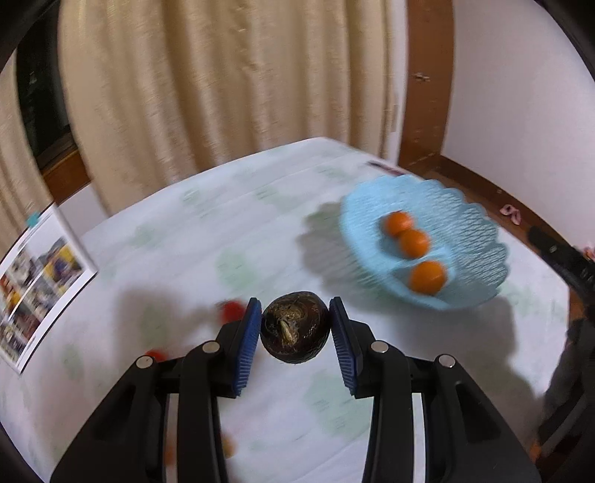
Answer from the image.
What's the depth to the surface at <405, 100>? It's roughly 111.9 cm from the lens.
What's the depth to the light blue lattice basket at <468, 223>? It's roughly 25.0 cm from the lens.
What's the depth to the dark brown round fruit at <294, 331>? It's roughly 10.2 cm from the lens.
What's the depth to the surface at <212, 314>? It's roughly 22.1 cm from the lens.
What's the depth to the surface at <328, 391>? It's roughly 16.1 cm from the lens.
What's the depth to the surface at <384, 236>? It's roughly 27.9 cm from the lens.
